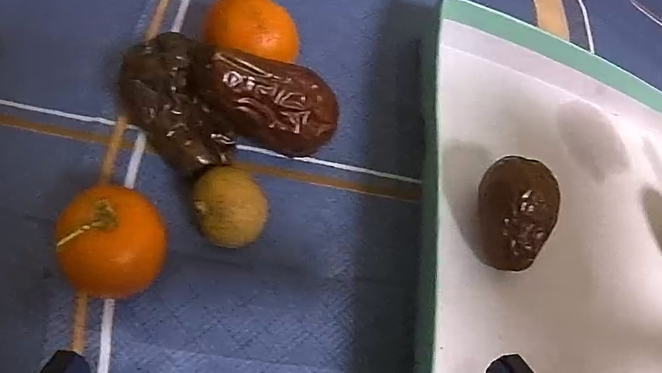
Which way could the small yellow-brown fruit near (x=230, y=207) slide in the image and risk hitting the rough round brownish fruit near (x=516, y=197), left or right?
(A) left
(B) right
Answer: (B) right
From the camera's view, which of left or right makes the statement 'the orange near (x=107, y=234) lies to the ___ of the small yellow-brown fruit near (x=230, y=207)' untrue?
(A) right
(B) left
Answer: (A) right
